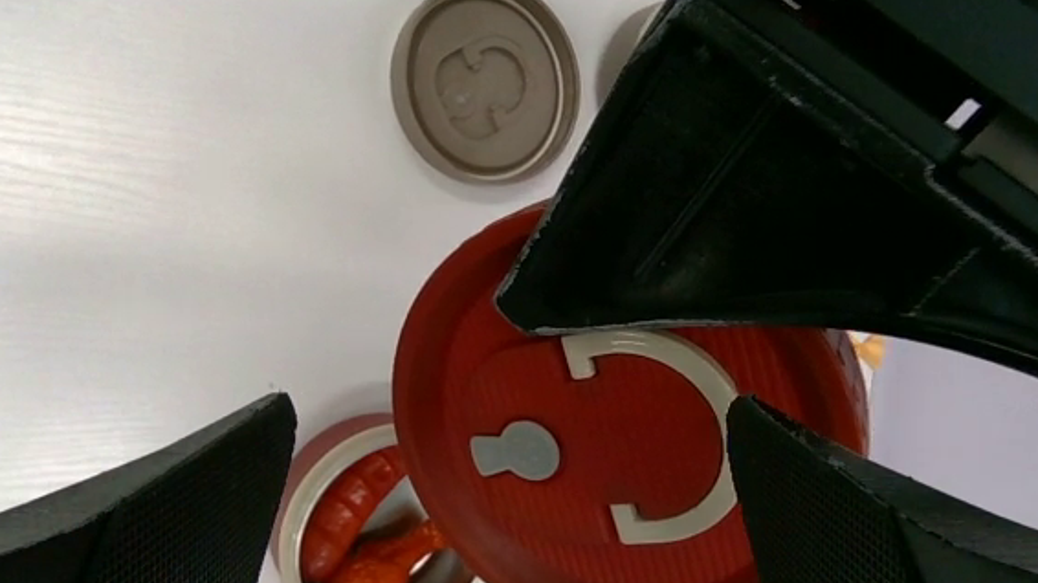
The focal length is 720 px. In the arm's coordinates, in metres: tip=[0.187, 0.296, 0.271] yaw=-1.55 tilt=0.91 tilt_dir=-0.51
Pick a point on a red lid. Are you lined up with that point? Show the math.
Red lid: pixel (565, 462)
Going straight down, the gripper lands at: (412, 365)
Gap right in the picture: about 0.028 m
Gap up in the picture: about -0.023 m
Picture right, in the arm's axes = (cos(yaw), sin(yaw)) = (cos(-1.55), sin(-1.55)) = (0.021, -1.000)
Picture up, in the arm's axes = (-sin(yaw), cos(yaw)) = (1.000, 0.021)
Move = gap right * picture right + gap up * picture up = 0.028 * (0.021, -1.000) + (-0.023) * (1.000, 0.021) = (-0.022, -0.028) m
Goal = tip + move = (0.187, 0.296) + (-0.022, -0.028) = (0.165, 0.268) m
Distance to move = sqrt((-0.022)^2 + (-0.028)^2) = 0.036 m
Lined up (within 0.02 m)? 0.036 >= 0.02, so no
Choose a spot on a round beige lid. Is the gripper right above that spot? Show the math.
Round beige lid: pixel (483, 59)
Going straight down, the gripper lands at: (412, 365)
Gap right in the picture: about 0.144 m
Gap up in the picture: about 0.129 m
Picture right, in the arm's axes = (cos(yaw), sin(yaw)) = (cos(-1.55), sin(-1.55)) = (0.021, -1.000)
Picture up, in the arm's axes = (-sin(yaw), cos(yaw)) = (1.000, 0.021)
Move = gap right * picture right + gap up * picture up = 0.144 * (0.021, -1.000) + 0.129 * (1.000, 0.021) = (0.132, -0.141) m
Goal = tip + move = (0.187, 0.296) + (0.132, -0.141) = (0.319, 0.155) m
Distance to move = sqrt(0.132^2 + (-0.141)^2) = 0.193 m
Lined up (within 0.02 m)? 0.193 >= 0.02, so no
